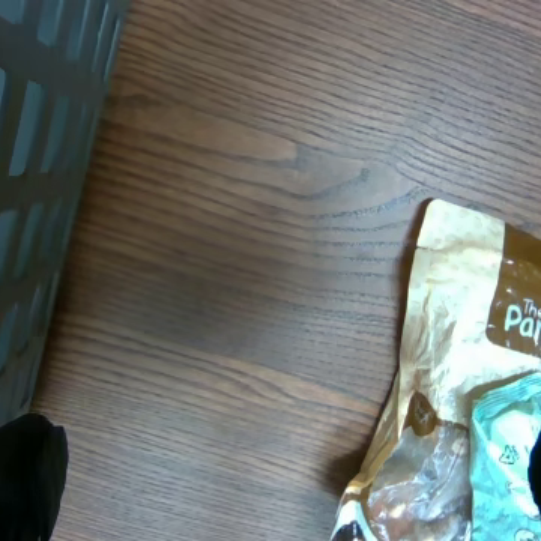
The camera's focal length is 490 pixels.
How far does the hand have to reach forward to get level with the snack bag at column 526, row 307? 145 mm from the fingertips.
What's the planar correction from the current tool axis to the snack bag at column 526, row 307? Move 121 mm to the right and 53 mm down.
